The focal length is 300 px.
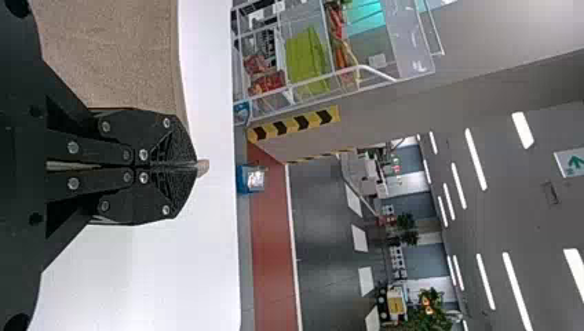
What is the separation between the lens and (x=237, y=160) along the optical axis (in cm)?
231.0

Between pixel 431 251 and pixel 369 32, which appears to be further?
pixel 431 251

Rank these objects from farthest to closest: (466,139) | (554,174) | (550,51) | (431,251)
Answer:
(431,251) → (466,139) → (554,174) → (550,51)

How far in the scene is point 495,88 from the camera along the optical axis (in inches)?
84.96

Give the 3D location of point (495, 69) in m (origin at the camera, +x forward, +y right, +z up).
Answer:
(1.968, 1.319, 0.628)

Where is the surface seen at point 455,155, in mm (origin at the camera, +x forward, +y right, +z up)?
(7444, 3968, 227)

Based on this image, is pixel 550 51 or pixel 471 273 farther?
pixel 471 273

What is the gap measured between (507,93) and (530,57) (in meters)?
0.36

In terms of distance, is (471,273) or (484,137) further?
(471,273)

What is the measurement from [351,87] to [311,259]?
7.611 feet

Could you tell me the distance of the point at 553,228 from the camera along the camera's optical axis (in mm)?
3392

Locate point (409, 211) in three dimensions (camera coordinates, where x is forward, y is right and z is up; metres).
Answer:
(12.670, 4.807, -2.014)

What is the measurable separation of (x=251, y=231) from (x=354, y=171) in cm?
565.3

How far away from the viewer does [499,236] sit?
5.42m

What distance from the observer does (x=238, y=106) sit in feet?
5.95

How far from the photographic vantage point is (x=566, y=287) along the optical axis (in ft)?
11.10

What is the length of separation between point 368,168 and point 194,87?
7.64 metres

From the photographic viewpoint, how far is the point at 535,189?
11.933 ft

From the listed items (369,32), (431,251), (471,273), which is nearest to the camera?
(369,32)

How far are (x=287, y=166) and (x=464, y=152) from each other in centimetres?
518.3

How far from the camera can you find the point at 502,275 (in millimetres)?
5707

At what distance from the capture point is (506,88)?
217.0 cm

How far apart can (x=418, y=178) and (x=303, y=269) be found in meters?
10.55
